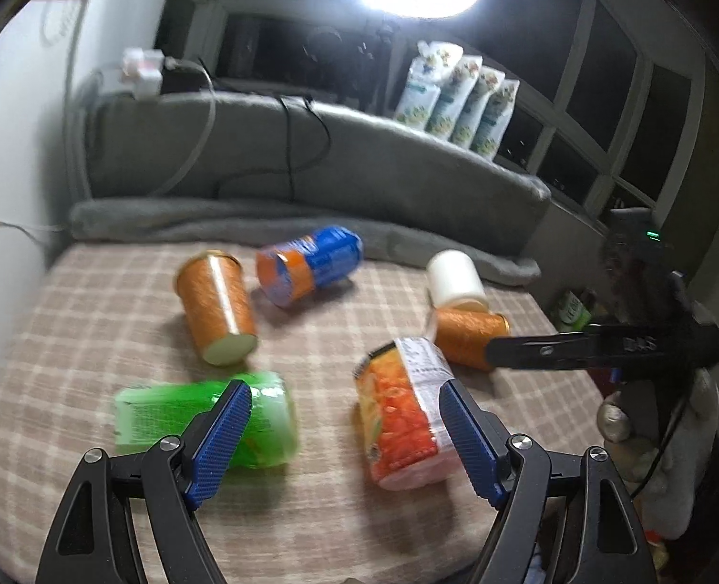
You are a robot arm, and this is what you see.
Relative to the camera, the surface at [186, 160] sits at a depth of 32.3 cm.
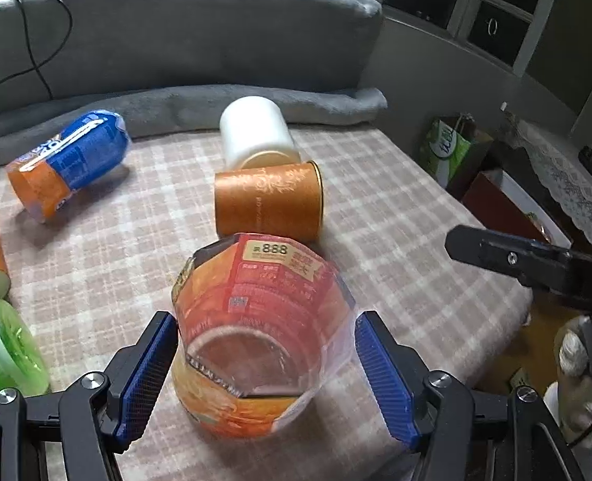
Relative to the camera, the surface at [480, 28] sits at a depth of 140.5 cm.
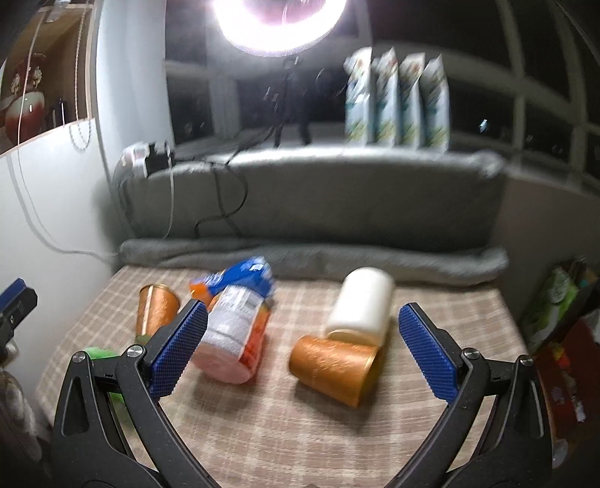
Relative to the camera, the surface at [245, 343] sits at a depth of 20.8 cm.
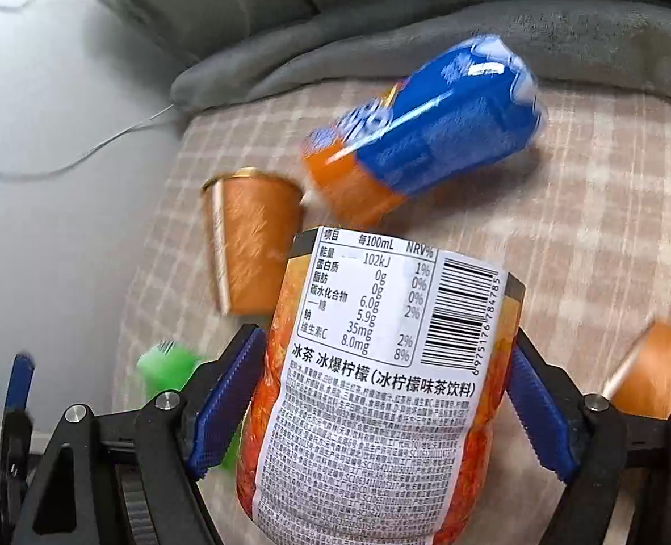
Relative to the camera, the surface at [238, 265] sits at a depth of 18.2 cm.
